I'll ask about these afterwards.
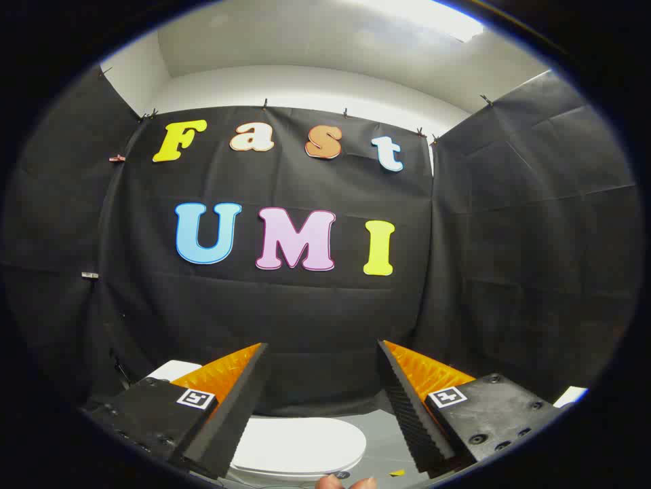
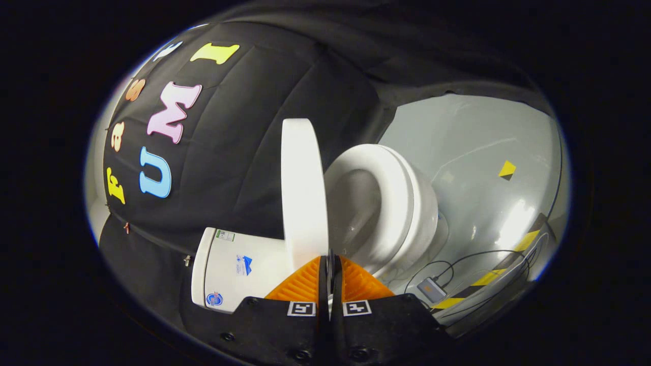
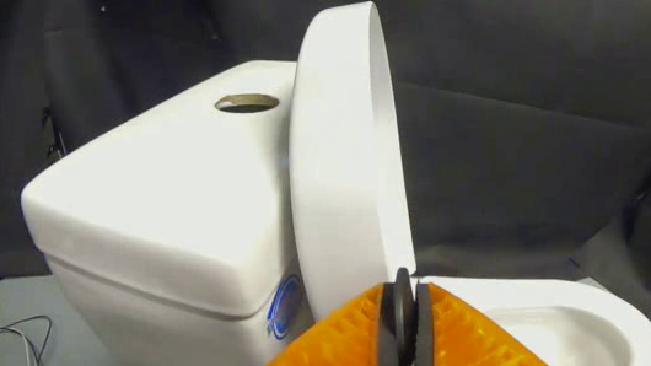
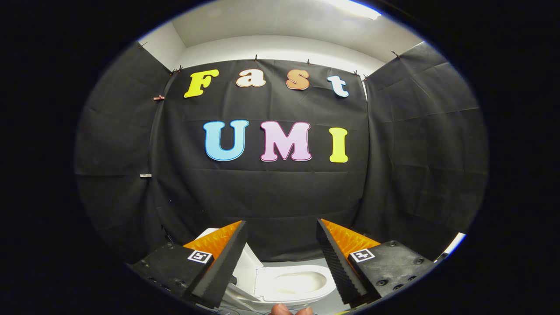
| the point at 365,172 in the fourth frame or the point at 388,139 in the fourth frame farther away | the point at 365,172 in the fourth frame |
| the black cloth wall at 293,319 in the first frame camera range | 94 cm |
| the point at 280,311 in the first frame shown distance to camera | 93 cm |
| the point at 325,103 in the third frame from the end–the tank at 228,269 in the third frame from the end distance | 89 cm |
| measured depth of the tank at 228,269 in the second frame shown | 35 cm |
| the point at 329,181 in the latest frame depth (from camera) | 103 cm |
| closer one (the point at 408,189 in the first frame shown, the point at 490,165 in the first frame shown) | the point at 490,165 in the first frame shown |
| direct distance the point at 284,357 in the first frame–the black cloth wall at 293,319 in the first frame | 23 cm |
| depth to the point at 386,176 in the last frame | 93 cm |
